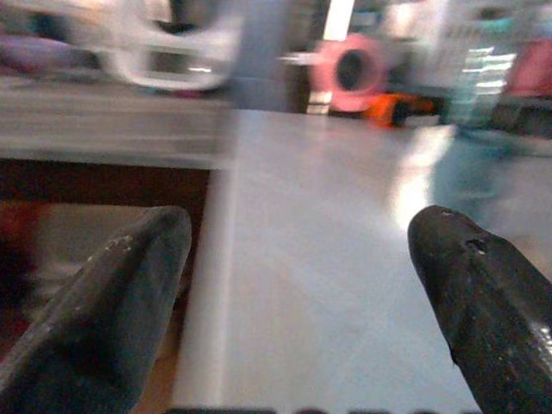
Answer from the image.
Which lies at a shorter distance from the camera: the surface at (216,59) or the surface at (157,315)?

surface at (157,315)

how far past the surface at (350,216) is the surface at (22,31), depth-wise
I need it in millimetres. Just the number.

573

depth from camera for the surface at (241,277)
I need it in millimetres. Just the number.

239

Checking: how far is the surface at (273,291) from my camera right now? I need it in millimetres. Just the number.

228

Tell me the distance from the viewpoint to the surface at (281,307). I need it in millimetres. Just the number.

215

